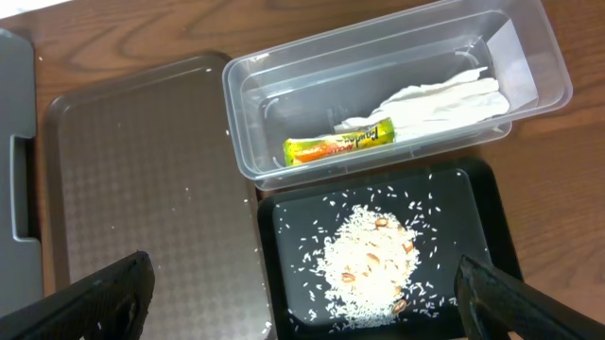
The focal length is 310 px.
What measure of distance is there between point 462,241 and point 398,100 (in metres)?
0.183

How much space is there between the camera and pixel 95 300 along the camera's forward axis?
0.229 ft

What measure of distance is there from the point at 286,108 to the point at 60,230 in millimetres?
365

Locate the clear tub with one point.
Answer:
(236, 114)

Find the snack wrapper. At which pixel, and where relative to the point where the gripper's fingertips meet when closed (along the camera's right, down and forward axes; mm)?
[340,146], offset (49, -61, 271)

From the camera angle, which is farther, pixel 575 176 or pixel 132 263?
pixel 575 176

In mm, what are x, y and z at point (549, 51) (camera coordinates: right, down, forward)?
(233, -110, 284)

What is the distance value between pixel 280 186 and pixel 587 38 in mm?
423

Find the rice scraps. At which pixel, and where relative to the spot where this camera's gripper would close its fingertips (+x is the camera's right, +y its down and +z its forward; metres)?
[369, 255], offset (0.084, 0.070, 0.274)

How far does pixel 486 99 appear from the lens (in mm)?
355

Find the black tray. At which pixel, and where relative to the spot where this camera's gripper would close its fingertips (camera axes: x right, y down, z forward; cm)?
(482,237), offset (21.5, 4.6, 26.2)

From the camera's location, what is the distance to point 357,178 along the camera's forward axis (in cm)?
38.4

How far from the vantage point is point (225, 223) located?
401mm

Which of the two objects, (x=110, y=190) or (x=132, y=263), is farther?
(x=110, y=190)

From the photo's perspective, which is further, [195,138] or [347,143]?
[195,138]

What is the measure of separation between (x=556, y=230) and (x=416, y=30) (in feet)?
0.918

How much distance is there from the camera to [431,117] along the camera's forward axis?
363 millimetres

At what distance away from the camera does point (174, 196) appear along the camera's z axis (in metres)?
0.416

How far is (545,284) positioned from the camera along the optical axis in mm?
343

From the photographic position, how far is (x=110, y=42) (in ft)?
1.526

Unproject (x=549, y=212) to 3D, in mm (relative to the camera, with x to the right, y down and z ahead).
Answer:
(291, 52, 353)
